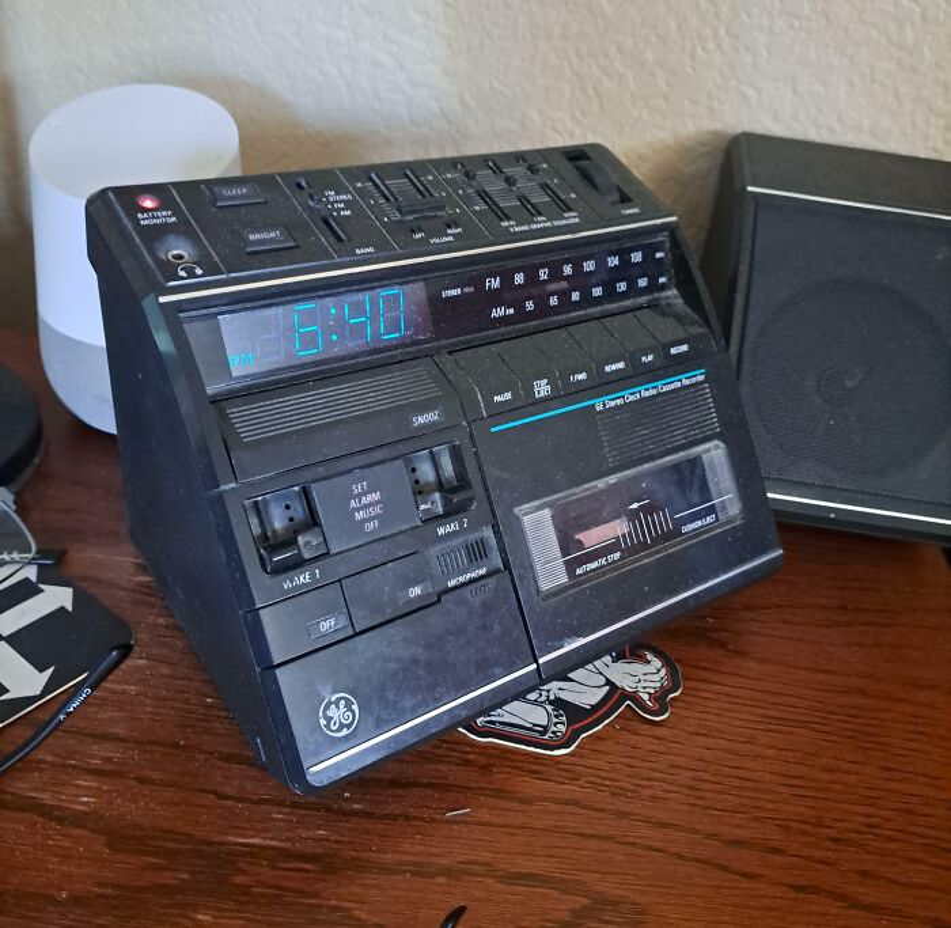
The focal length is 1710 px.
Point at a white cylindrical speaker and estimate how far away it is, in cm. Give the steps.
Pixel: (87, 169)
Opposite edges: (49, 381), (150, 84)
Apparent size = √((150 - 49)² + (381 - 84)²) = 314 px
Physical size ≈ 12.6 cm
Depth = focal length · physical size / apparent size = 1710 · 12.6 / 314 = 68.6 cm
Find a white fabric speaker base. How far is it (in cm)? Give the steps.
Pixel: (79, 377)
Opposite edges: (41, 315), (114, 434)
Apparent size = √((114 - 41)² + (434 - 315)²) = 140 px
Physical size ≈ 5.8 cm
Depth = focal length · physical size / apparent size = 1710 · 5.8 / 140 = 70.8 cm
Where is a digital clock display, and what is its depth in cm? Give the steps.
Pixel: (324, 329)
Opposite edges: (226, 345), (427, 310)
Apparent size = √((427 - 226)² + (345 - 310)²) = 204 px
Physical size ≈ 7.1 cm
Depth = focal length · physical size / apparent size = 1710 · 7.1 / 204 = 59.5 cm
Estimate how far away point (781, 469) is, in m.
0.72
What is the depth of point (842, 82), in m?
0.77
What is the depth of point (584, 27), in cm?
76.3
